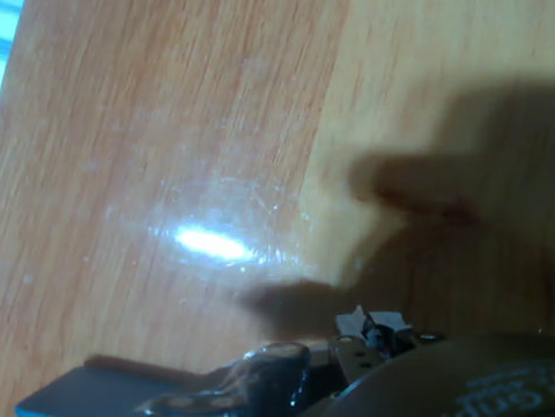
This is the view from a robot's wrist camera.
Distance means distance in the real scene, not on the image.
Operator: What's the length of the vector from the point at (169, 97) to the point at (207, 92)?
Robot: about 20 millimetres
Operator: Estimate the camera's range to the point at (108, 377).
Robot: about 261 millimetres
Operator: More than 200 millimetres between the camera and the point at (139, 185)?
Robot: yes
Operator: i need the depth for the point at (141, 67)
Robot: about 272 millimetres
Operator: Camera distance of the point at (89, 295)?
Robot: about 271 millimetres
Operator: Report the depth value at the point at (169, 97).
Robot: about 271 millimetres
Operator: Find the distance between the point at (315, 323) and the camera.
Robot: about 271 millimetres
